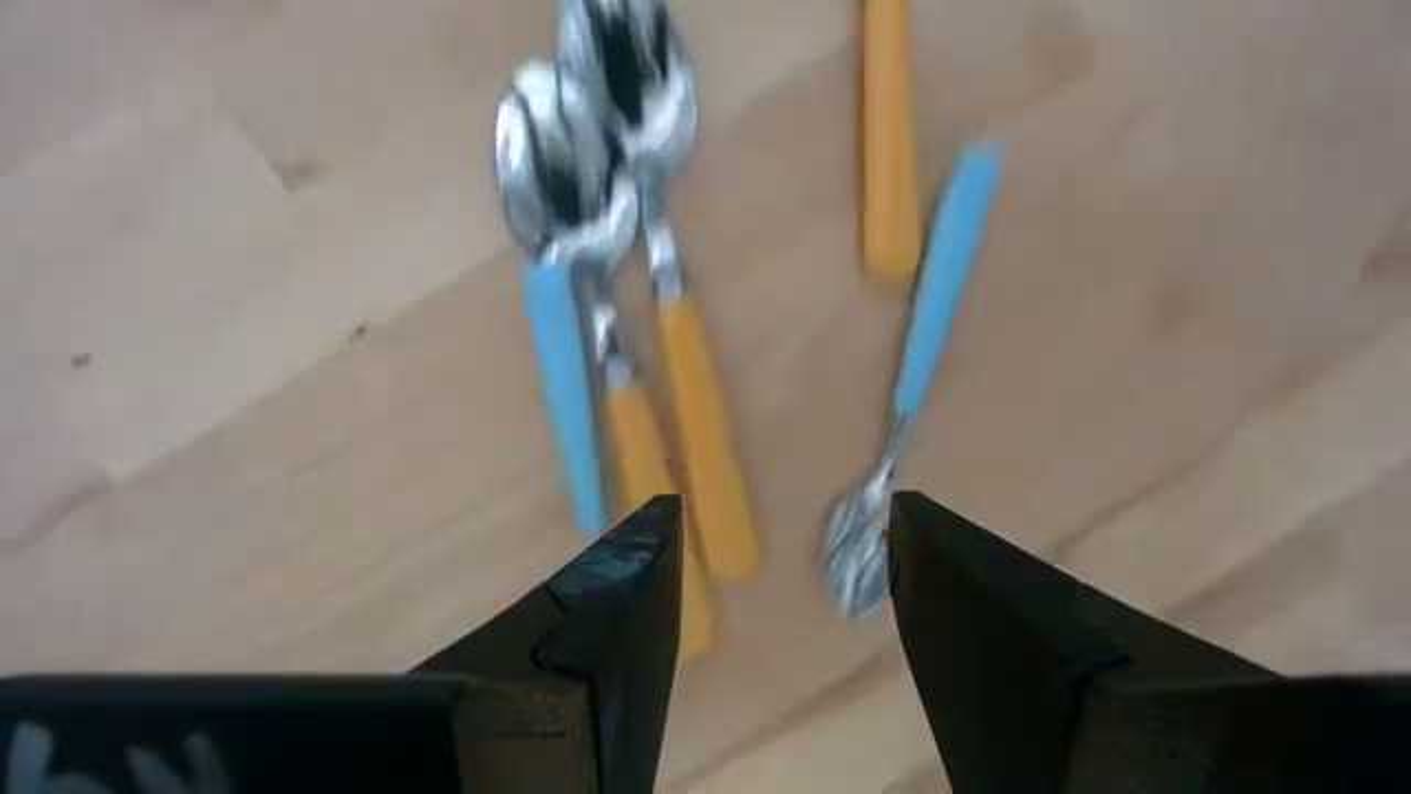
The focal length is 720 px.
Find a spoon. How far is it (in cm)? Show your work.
Location: (854, 541)
Edges: (843, 612), (968, 148)
Apparent size = √((968 − 843)² + (612 − 148)²) = 481 px
Physical size ≈ 16.3 cm
Distance from the camera = focal length × physical size ÷ apparent size = 720 × 16.3 ÷ 481 = 24.4 cm
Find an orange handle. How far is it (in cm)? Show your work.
Location: (717, 499)
Edges: (671, 301), (736, 578)
Apparent size = √((736 − 671)² + (578 − 301)²) = 285 px
Physical size ≈ 9.5 cm
Distance from the camera = focal length × physical size ÷ apparent size = 720 × 9.5 ÷ 285 = 24.0 cm
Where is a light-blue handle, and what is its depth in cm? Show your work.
Location: (957, 230)
Edges: (897, 411), (986, 145)
Apparent size = √((986 − 897)² + (411 − 145)²) = 280 px
Physical size ≈ 9.2 cm
Distance from the camera = focal length × physical size ÷ apparent size = 720 × 9.2 ÷ 280 = 23.7 cm
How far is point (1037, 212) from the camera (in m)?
0.24
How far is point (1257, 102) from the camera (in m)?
0.24
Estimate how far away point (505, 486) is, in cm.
23.6
